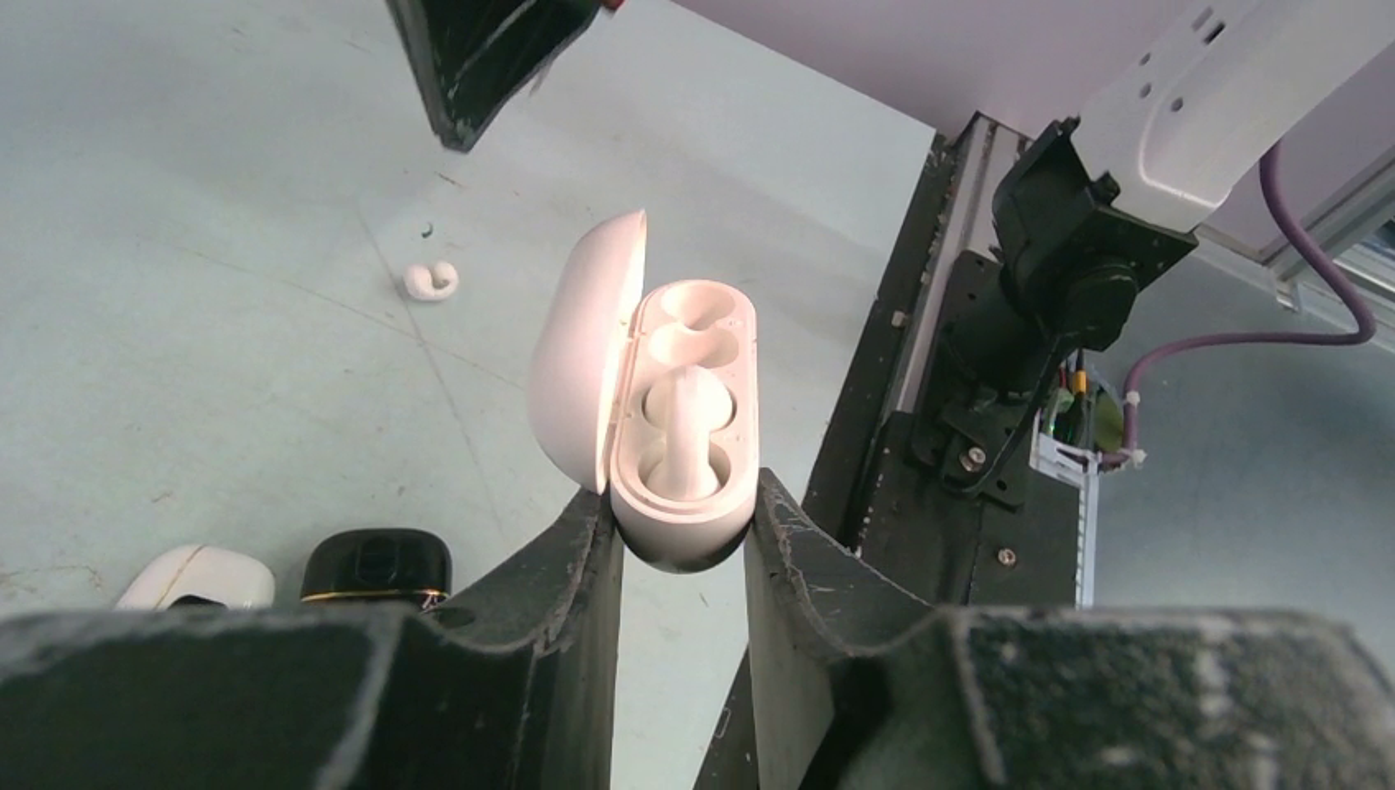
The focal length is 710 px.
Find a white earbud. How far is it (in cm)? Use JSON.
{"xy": [433, 283], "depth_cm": 37.4}
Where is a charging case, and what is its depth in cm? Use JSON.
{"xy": [617, 344], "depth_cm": 11.9}
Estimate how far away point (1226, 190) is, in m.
0.295
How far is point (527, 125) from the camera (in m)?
0.475
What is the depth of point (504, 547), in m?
0.309
